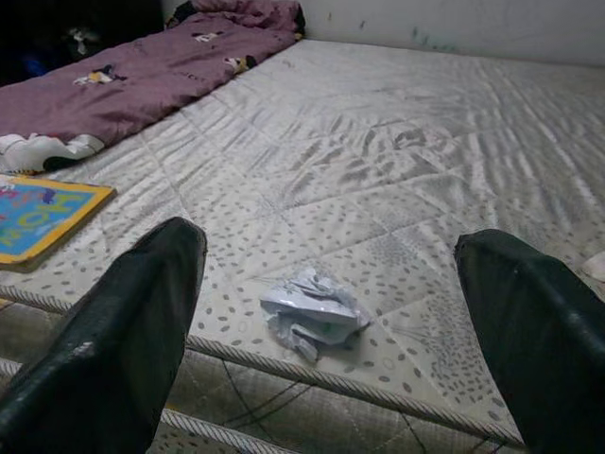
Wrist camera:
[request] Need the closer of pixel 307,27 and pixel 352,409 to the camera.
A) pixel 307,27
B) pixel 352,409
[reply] B
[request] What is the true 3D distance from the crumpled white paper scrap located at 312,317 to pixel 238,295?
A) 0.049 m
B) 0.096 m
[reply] B
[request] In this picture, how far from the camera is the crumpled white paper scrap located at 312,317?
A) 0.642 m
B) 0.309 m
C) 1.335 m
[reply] B
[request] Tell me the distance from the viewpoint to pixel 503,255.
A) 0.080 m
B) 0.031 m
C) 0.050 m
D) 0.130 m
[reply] A
